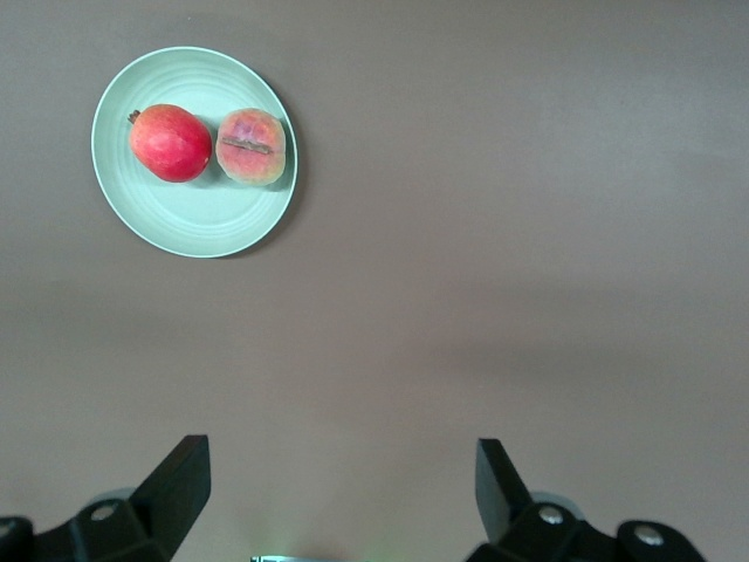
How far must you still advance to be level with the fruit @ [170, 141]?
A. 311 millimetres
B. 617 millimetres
A. 311 millimetres
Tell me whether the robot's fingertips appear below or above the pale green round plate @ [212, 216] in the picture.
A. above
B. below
B. below
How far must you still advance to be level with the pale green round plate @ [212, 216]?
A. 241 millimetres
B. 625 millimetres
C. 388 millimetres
C. 388 millimetres
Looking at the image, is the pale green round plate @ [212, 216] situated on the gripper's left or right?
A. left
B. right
A. left
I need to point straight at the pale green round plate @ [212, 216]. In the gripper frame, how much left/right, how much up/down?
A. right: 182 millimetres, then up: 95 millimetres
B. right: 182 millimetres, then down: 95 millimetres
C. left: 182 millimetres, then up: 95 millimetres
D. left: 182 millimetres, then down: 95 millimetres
C. left: 182 millimetres, then up: 95 millimetres
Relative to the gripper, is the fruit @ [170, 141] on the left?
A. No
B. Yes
B. Yes
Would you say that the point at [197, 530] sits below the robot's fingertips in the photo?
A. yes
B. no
A. yes
